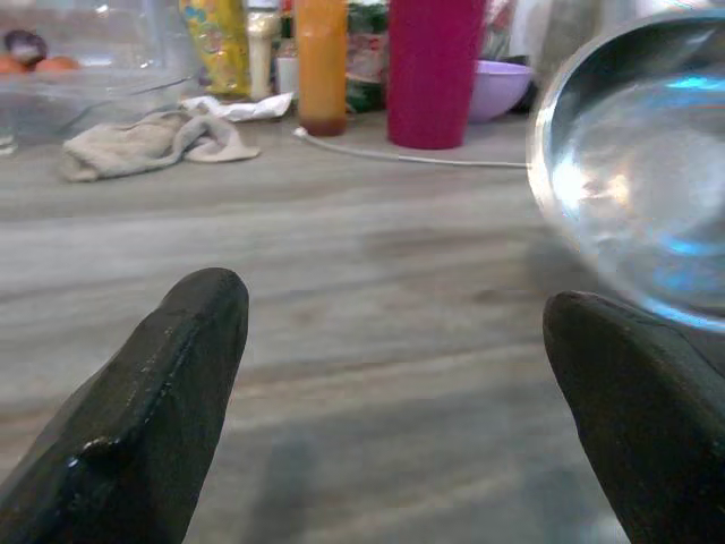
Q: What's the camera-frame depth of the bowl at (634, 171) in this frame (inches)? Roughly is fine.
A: 8 in
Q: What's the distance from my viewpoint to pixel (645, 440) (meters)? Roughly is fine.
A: 0.07 m
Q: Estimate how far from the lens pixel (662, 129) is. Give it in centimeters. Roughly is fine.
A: 21 cm
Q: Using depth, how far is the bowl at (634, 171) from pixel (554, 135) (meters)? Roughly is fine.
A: 0.04 m
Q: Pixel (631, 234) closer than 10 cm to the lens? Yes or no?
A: no
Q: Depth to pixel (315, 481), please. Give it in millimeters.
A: 129 mm
